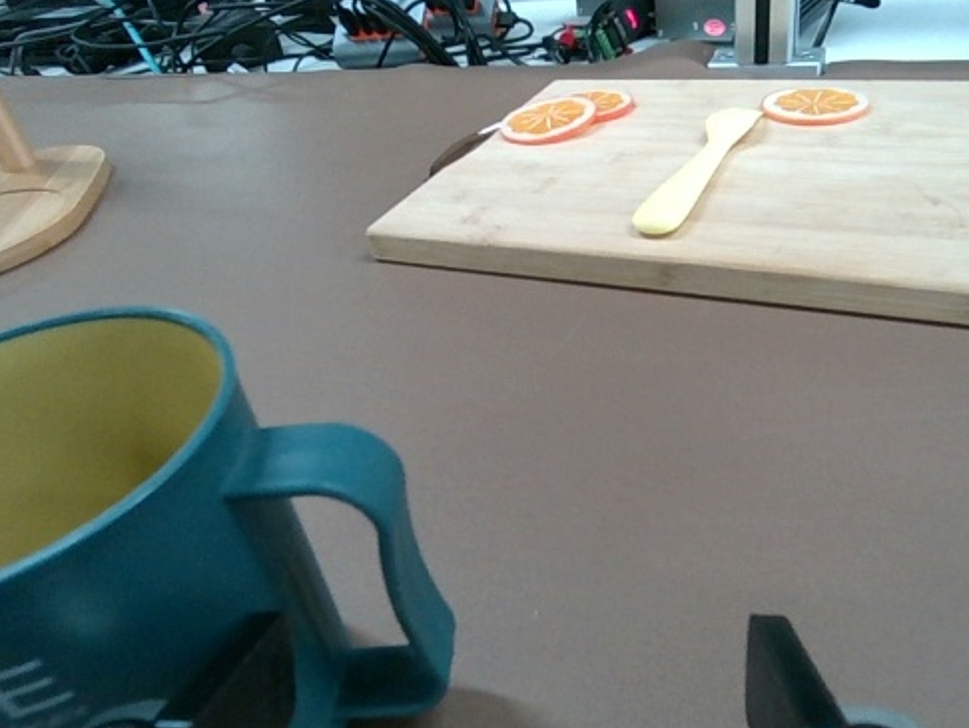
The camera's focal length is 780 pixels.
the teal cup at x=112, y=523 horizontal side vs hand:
left
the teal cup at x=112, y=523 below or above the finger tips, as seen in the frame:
above
